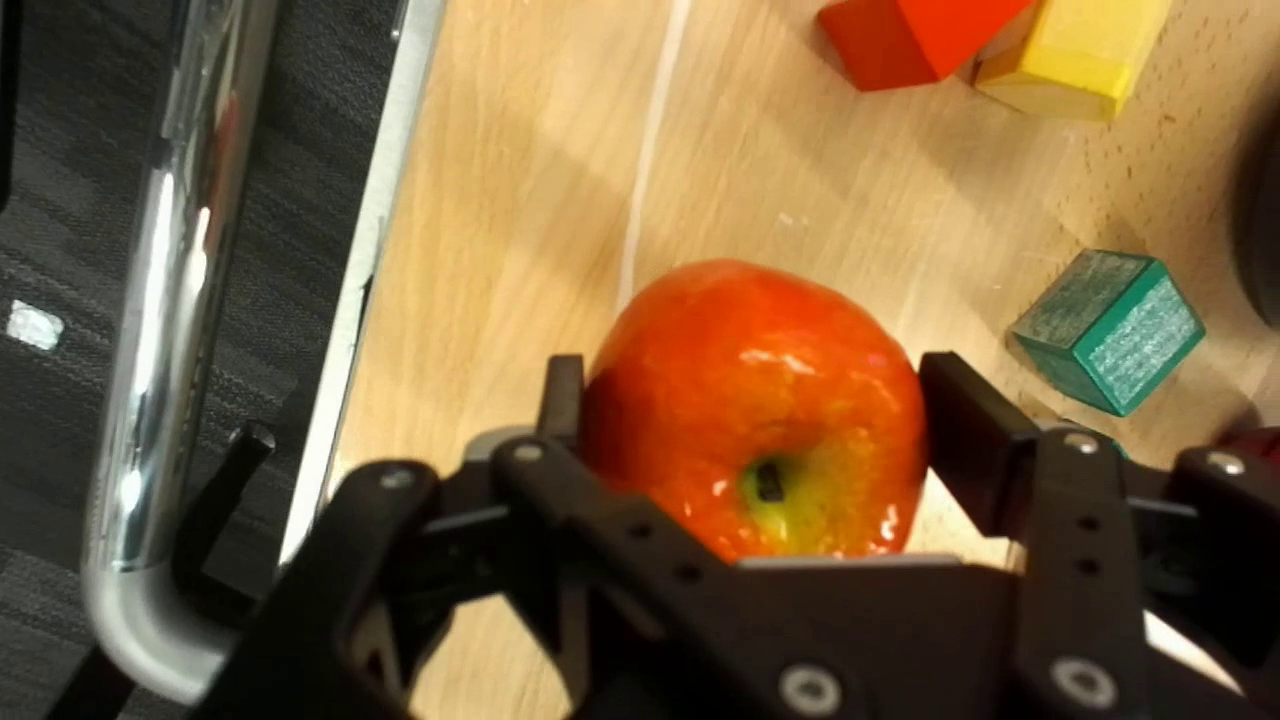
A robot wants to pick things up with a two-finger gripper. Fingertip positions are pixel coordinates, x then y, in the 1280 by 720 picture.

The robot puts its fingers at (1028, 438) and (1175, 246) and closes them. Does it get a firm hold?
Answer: Yes

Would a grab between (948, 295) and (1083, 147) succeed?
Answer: No

